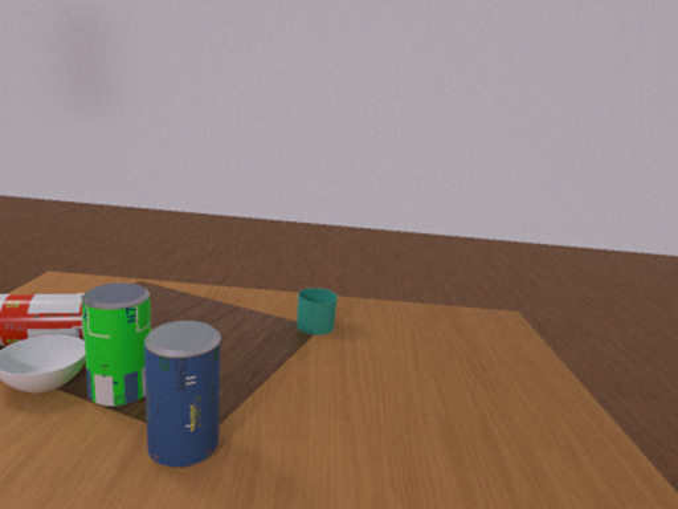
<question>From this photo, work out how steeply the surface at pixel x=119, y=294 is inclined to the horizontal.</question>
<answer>0 degrees</answer>
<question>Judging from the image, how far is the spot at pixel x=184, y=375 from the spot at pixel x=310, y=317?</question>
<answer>31.8 cm</answer>
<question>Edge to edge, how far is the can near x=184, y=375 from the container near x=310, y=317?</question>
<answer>25.1 cm</answer>
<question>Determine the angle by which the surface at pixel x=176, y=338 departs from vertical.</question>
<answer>90 degrees</answer>
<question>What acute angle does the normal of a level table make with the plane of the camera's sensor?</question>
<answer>17 degrees</answer>
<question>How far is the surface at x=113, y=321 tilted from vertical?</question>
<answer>0 degrees</answer>
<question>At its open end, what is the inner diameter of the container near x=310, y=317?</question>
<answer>5.8 cm</answer>
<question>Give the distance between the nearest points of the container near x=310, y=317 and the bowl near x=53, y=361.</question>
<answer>28.9 cm</answer>
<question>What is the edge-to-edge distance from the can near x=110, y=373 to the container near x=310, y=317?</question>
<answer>23.6 cm</answer>
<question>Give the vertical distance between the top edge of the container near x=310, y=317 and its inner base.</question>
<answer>5.0 cm</answer>
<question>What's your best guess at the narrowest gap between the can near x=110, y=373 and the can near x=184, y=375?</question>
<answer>6.0 cm</answer>
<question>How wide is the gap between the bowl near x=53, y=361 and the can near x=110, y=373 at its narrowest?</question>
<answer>1.3 cm</answer>
